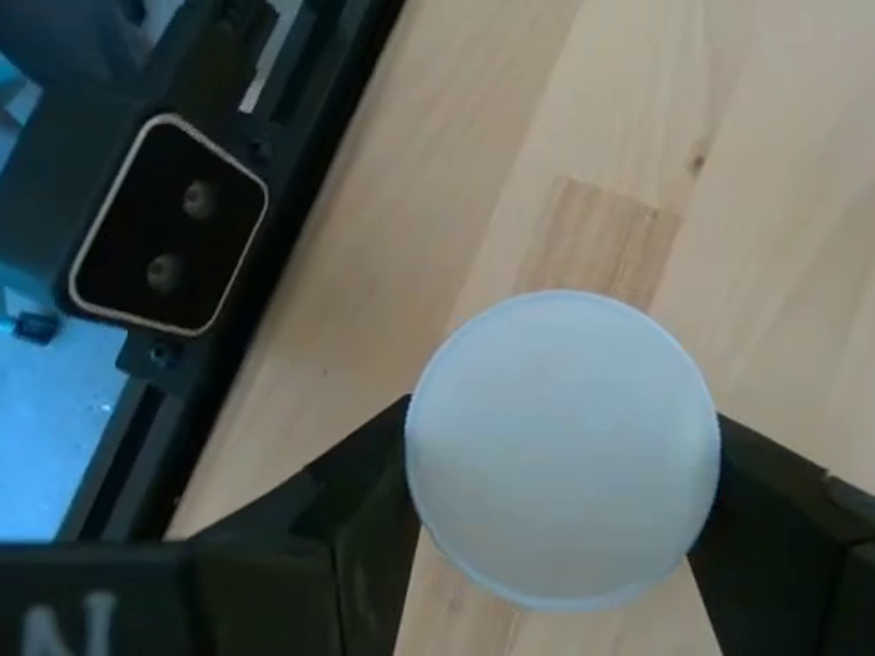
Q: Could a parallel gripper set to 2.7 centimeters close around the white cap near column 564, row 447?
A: no
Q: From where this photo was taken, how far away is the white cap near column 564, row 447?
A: 80 millimeters
